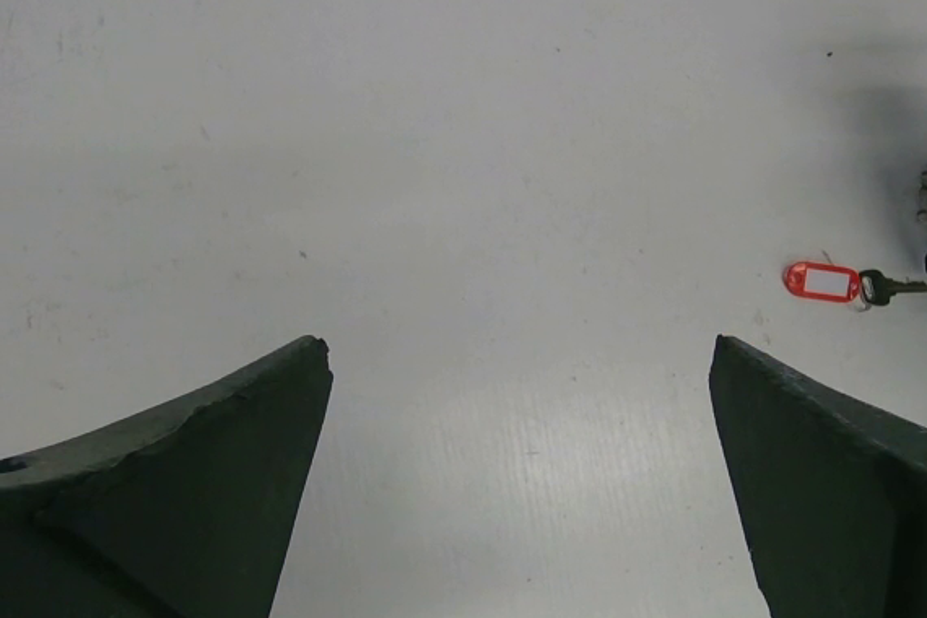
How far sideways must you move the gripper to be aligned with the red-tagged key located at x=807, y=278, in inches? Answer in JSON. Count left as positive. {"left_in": -6.9}
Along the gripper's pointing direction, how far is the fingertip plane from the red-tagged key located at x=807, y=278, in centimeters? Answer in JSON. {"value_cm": 16.9}
